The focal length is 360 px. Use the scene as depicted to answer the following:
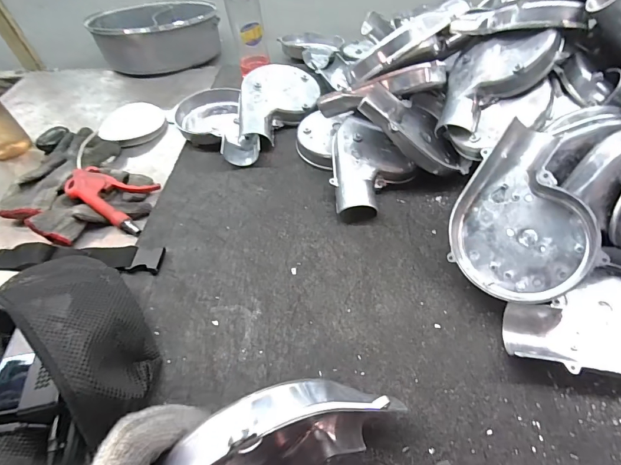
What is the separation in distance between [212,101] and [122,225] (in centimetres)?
30.8

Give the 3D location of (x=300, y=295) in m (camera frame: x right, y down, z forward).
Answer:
(-0.011, 0.080, 0.450)

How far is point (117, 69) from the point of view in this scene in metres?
0.834

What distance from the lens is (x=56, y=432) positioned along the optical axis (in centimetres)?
32.9

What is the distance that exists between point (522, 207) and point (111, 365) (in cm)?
47.6

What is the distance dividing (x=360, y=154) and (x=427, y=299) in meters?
0.233

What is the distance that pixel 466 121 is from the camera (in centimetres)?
51.4

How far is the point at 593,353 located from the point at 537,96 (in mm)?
337

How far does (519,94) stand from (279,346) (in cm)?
46.6

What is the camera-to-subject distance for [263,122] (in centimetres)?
63.0

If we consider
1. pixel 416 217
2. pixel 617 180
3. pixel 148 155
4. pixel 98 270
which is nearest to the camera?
pixel 617 180

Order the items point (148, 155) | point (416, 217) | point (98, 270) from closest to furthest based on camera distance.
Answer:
point (98, 270)
point (416, 217)
point (148, 155)

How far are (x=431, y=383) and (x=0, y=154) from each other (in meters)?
0.811

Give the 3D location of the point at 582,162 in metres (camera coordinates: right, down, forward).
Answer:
(0.309, -0.079, 0.380)

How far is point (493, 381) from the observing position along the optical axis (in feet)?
1.177

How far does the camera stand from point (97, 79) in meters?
0.863

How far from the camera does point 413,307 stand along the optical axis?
0.421m

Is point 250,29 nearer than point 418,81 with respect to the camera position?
No

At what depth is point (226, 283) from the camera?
473 millimetres

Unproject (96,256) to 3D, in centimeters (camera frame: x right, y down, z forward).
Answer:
(-28.5, 3.2, 50.7)

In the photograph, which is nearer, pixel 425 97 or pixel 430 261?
pixel 430 261

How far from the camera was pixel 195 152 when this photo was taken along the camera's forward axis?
2.130 feet
